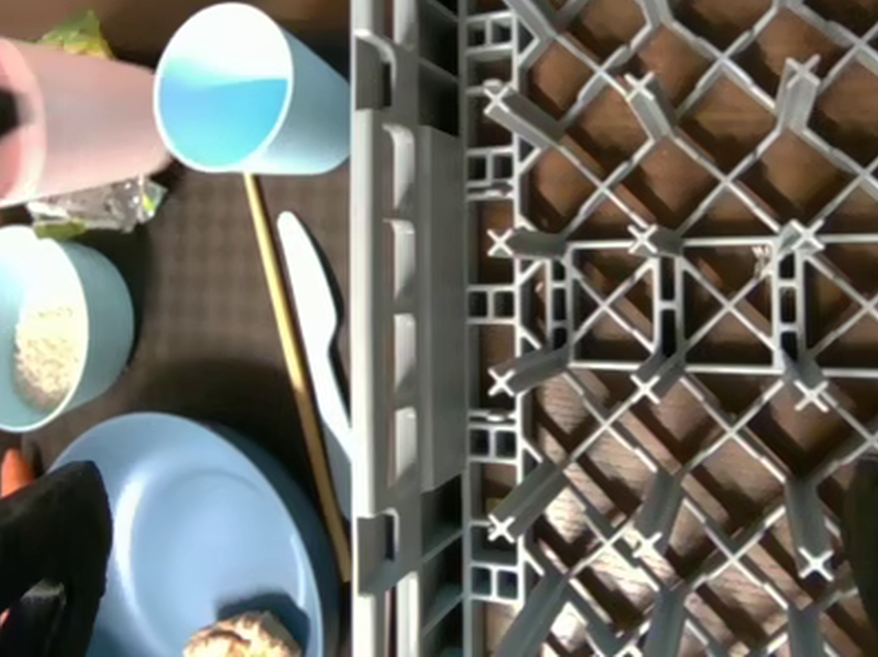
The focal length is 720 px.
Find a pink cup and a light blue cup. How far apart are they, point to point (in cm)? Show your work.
Pink cup: pixel (82, 142), depth ≈ 35.1 cm
Light blue cup: pixel (250, 93), depth ≈ 36.3 cm
Gap in the image plane ≈ 8.4 cm
Depth gap = 36.3 - 35.1 = 1.2 cm
Distance = √(gap in the image plane² + depth gap²) = √(8.4² + 1.2²) = 8.5 cm
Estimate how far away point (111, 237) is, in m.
0.45
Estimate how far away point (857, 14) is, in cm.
30.2
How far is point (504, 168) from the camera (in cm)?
35.4
